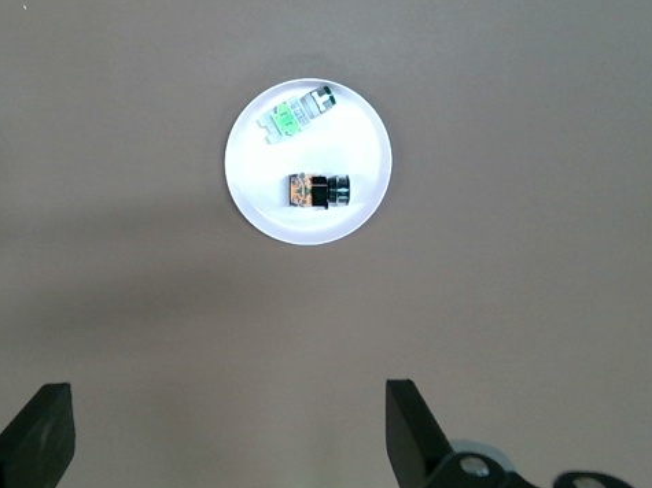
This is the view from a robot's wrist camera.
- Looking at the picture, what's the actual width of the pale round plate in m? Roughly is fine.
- About 0.18 m across.
